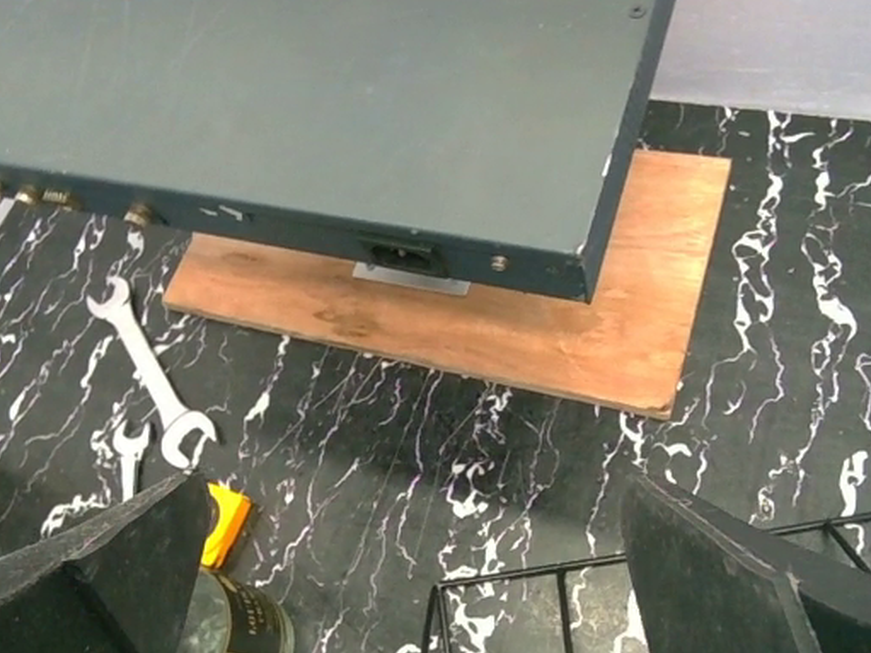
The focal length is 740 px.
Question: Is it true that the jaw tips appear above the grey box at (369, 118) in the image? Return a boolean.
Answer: False.

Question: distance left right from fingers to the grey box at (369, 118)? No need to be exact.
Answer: Best guess: 1 centimeter left.

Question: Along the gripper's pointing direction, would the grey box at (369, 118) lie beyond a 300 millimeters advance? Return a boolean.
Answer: false

